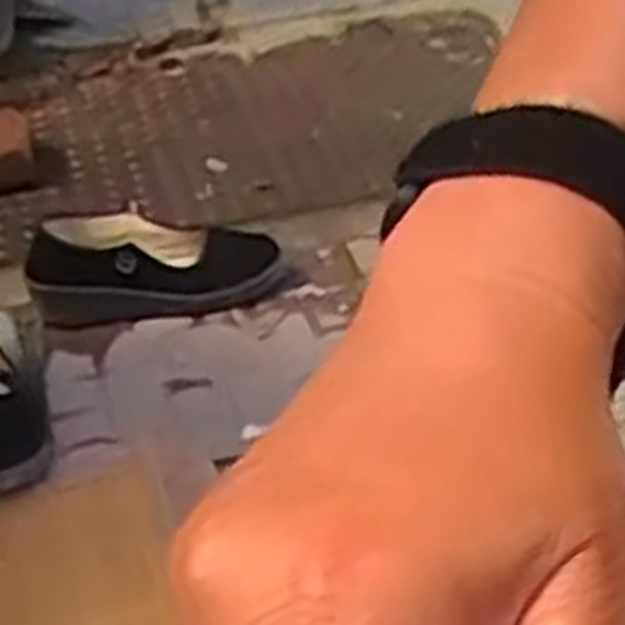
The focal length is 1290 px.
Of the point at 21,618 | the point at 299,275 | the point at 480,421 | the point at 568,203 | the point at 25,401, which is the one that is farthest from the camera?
the point at 299,275

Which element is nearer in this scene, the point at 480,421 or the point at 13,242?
the point at 480,421

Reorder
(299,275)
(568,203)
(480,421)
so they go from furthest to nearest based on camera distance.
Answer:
(299,275) → (568,203) → (480,421)

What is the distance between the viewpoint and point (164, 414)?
110.9cm

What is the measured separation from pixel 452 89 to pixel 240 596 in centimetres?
154.1

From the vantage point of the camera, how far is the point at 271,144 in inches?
60.94

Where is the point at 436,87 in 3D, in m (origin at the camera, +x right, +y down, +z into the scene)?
(0.161, -0.288, 1.680)

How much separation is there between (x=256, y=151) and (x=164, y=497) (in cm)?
60.3

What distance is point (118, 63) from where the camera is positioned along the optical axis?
5.755 feet

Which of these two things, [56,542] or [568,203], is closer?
[568,203]

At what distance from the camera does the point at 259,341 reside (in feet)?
3.92

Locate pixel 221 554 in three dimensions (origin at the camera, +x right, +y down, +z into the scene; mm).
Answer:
(-15, 40, 210)

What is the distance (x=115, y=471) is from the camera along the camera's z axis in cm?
103.8

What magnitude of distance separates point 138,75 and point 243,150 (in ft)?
0.86

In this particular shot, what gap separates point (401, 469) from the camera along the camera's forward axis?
217 millimetres

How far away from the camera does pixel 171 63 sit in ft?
5.66

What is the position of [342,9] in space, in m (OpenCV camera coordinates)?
(0.045, -0.427, 1.866)

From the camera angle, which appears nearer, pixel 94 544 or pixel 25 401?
pixel 94 544

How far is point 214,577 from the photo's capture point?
0.686 ft

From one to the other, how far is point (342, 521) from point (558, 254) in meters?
0.08

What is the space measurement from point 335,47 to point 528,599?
1619 mm

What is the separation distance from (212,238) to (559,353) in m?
1.00

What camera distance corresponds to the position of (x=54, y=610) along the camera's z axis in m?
0.91
